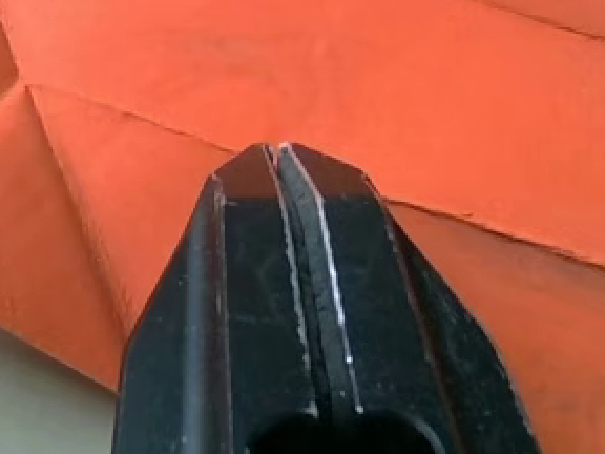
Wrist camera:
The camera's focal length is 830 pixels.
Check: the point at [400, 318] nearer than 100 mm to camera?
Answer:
yep
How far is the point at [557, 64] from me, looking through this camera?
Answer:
approximately 114 mm
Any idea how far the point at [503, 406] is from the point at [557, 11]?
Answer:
approximately 70 mm
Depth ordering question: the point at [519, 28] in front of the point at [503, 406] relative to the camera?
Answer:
nope
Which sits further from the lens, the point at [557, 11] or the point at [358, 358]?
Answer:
the point at [557, 11]
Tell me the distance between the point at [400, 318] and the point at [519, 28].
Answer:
approximately 64 mm
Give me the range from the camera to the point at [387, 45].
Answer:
approximately 113 mm
